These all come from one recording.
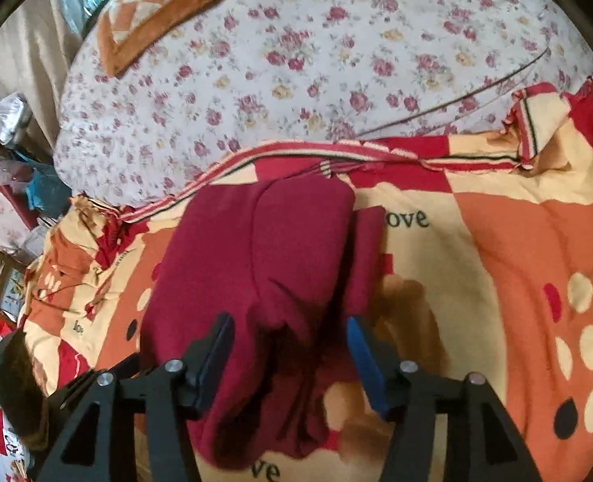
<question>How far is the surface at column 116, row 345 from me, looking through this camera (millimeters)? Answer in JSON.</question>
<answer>{"estimate_mm": 262}</answer>
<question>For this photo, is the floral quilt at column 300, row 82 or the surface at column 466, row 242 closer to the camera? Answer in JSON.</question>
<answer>{"estimate": "surface at column 466, row 242"}</answer>
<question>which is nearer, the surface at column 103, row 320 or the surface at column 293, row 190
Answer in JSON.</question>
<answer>{"estimate": "surface at column 293, row 190"}</answer>
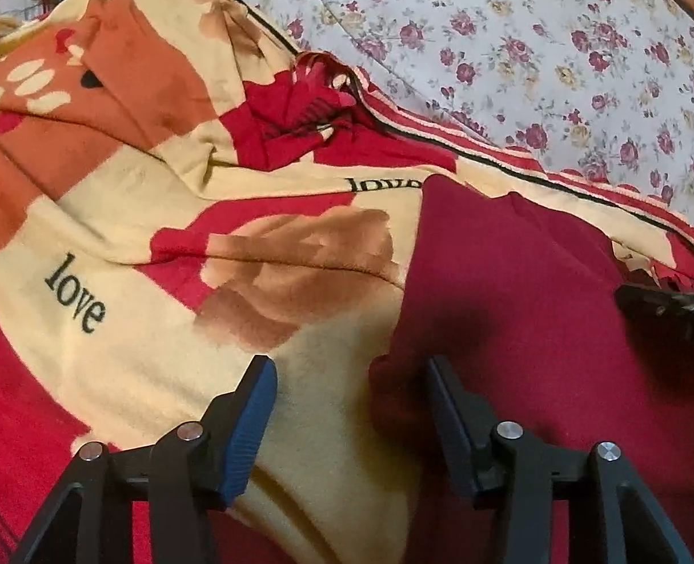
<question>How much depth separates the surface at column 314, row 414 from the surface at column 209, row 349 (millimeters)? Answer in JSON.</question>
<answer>{"estimate_mm": 21}</answer>
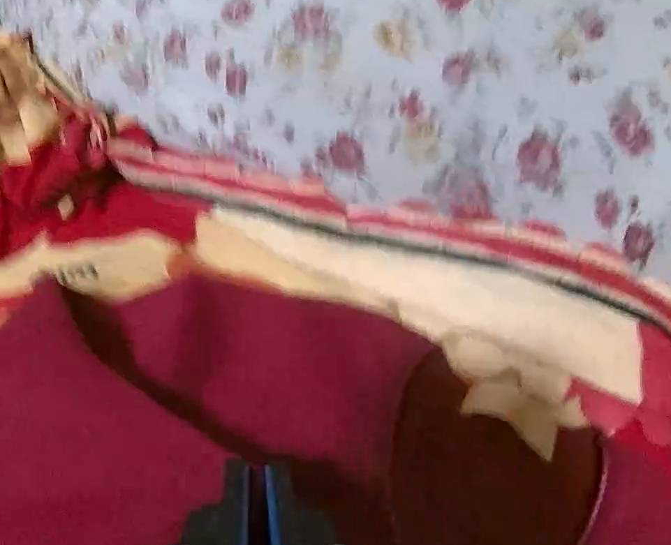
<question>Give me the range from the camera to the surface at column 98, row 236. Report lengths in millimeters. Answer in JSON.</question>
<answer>{"estimate_mm": 261}</answer>
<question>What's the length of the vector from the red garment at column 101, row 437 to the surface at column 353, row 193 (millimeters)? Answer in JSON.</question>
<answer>{"estimate_mm": 189}</answer>
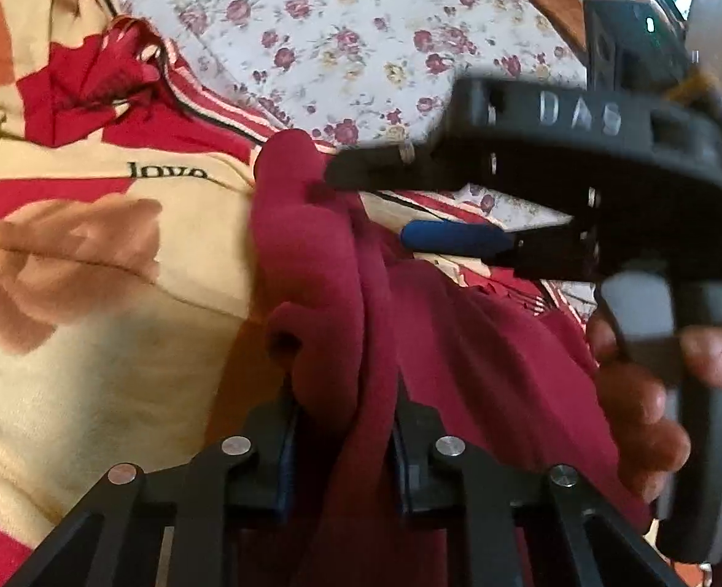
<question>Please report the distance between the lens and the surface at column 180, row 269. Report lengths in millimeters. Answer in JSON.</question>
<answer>{"estimate_mm": 166}</answer>
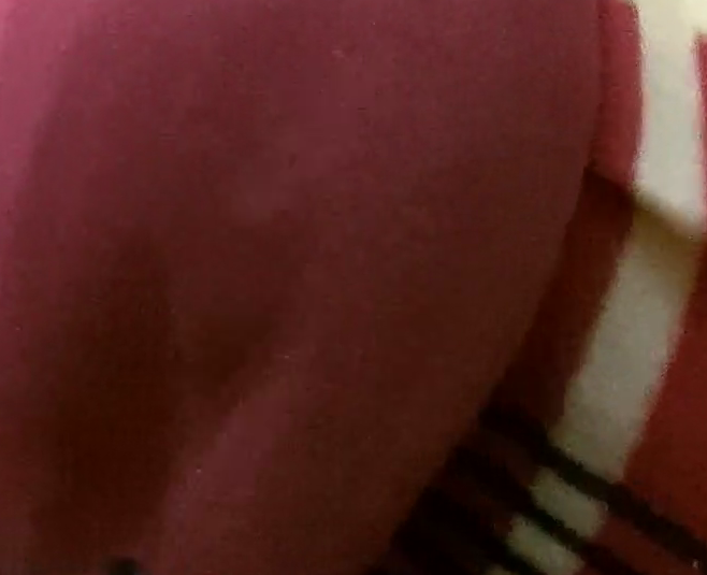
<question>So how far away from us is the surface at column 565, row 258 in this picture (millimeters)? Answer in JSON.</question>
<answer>{"estimate_mm": 94}</answer>
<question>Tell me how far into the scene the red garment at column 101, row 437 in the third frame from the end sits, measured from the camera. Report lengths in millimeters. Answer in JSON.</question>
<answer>{"estimate_mm": 116}</answer>
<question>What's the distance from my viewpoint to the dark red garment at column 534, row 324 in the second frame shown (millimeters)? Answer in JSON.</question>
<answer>{"estimate_mm": 132}</answer>
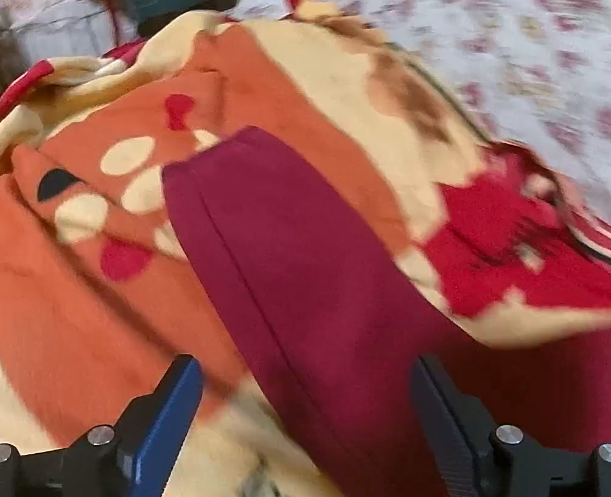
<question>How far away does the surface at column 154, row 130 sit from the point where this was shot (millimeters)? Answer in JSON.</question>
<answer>{"estimate_mm": 216}</answer>
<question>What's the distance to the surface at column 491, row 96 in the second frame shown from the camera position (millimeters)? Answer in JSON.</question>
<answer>{"estimate_mm": 290}</answer>
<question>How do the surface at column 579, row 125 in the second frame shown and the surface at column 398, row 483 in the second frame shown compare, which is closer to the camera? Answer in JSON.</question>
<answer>{"estimate": "surface at column 398, row 483 in the second frame shown"}</answer>
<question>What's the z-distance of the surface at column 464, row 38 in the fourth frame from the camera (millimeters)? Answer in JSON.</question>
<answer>{"estimate_mm": 324}</answer>
